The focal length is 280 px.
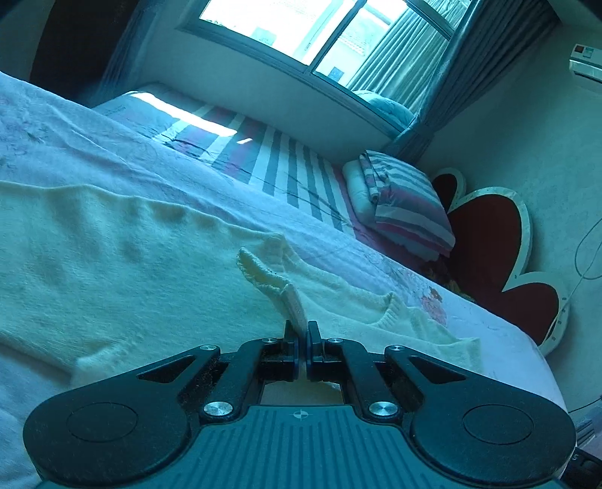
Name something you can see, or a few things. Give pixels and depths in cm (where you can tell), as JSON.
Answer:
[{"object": "red petal-shaped headboard", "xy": [496, 244], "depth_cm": 121.8}, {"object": "window", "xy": [301, 26]}, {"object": "striped folded pillow", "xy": [406, 203], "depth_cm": 121.7}, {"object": "cream knitted garment", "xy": [112, 255], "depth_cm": 15.6}]

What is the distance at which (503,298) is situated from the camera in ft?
3.570

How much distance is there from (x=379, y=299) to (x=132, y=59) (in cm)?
177.7

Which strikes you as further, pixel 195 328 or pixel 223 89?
pixel 223 89

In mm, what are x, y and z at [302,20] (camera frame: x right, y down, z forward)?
(7, -1485, 1278)

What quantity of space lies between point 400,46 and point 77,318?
3420mm

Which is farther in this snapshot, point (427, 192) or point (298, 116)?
point (298, 116)

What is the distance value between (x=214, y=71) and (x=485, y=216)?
1789mm

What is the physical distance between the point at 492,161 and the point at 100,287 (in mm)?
2018

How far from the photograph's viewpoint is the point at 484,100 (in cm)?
143.8

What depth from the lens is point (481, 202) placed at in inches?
54.40

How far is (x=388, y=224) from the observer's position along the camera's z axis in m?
1.226

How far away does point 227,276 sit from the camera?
206mm

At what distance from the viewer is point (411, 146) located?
1.669 m

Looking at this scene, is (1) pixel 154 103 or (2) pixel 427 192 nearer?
(1) pixel 154 103

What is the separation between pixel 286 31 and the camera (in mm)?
1322

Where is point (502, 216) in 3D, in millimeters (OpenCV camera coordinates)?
(1077, -239, 1225)

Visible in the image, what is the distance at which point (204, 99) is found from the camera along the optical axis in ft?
4.802
